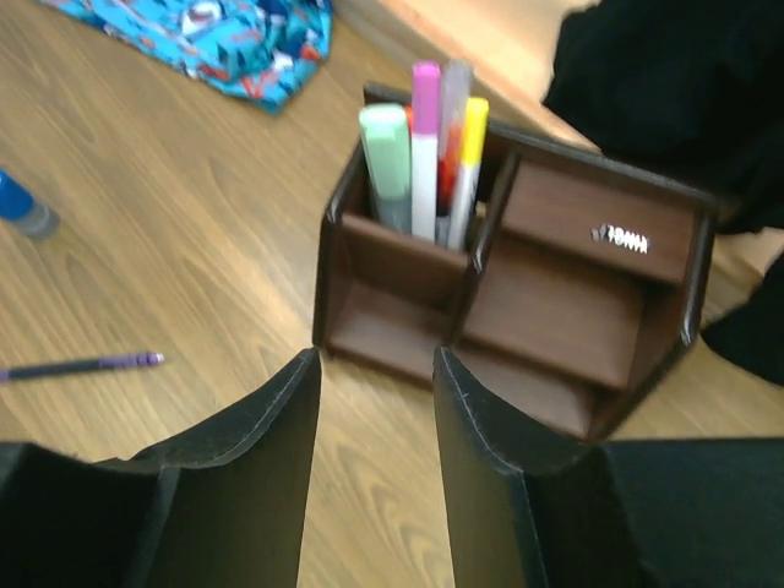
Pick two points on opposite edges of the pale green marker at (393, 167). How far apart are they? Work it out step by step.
True size ~ 2.0 cm
Opposite edges: (369, 171), (409, 165)
Apparent size = sqrt((409 - 369)**2 + (171 - 165)**2) = 40 px
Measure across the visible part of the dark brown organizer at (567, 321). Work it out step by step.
True size ~ 18.6 cm
Opposite edges: (328, 208), (695, 332)
Apparent size = sqrt((695 - 328)**2 + (332 - 208)**2) = 387 px
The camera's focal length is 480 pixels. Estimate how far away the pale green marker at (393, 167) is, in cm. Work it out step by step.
Distance = focal length * true size / apparent size = 480 * 2.0 / 40 = 24.0 cm
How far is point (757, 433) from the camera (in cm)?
33.3
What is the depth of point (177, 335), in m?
0.353
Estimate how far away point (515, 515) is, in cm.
5.2
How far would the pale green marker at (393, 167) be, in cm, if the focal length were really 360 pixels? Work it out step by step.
Distance = focal length * true size / apparent size = 360 * 2.0 / 40 = 18.0 cm
